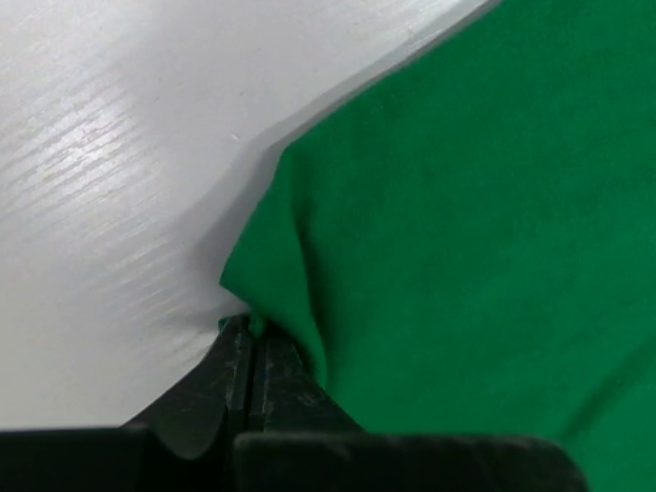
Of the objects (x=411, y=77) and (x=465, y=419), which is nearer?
(x=411, y=77)

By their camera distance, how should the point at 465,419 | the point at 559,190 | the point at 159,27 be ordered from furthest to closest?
the point at 465,419 → the point at 559,190 → the point at 159,27

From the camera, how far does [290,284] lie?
14.5 centimetres

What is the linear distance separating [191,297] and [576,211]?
103mm

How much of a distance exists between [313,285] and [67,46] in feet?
0.267

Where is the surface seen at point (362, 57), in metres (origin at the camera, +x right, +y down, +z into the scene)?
(0.008, -0.043, 0.130)

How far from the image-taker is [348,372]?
0.159 m

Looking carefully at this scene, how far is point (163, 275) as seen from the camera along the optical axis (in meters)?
0.142

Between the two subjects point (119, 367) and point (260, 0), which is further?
point (119, 367)

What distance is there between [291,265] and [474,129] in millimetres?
56

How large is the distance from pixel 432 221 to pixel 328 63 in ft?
0.155

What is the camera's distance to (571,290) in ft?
0.519

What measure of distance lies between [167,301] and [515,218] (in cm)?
9.3

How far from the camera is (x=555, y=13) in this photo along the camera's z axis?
132 millimetres

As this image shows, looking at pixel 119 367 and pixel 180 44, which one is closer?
pixel 180 44

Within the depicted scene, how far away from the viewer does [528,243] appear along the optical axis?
0.495ft

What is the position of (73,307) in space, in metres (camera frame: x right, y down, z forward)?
(-0.067, 0.016, 0.141)

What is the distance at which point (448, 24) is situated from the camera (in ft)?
0.430

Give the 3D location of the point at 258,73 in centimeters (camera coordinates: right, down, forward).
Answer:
(-1.6, -3.9, 12.8)

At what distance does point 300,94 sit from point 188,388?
0.073 metres

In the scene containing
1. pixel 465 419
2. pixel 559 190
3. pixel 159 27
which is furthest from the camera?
pixel 465 419

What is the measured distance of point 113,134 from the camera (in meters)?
0.127

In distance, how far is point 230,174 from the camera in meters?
0.135
